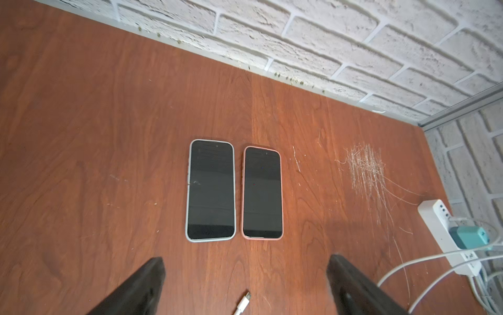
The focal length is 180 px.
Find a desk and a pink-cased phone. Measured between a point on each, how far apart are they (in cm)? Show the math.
Desk: at (81, 109), depth ≈ 26.1 cm
Pink-cased phone: at (262, 190), depth ≈ 31.0 cm
Offset across the image ≈ 29.9 cm
Depth offset = 31.0 − 26.1 = 4.9 cm
Total distance = √(offset across the image² + depth offset²) = √(29.9² + 4.9²) = 30.3 cm
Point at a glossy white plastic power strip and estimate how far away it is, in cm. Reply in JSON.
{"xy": [432, 218], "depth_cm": 41.7}
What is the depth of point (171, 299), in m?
0.224
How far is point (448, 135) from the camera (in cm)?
55.4
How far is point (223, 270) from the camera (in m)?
0.254
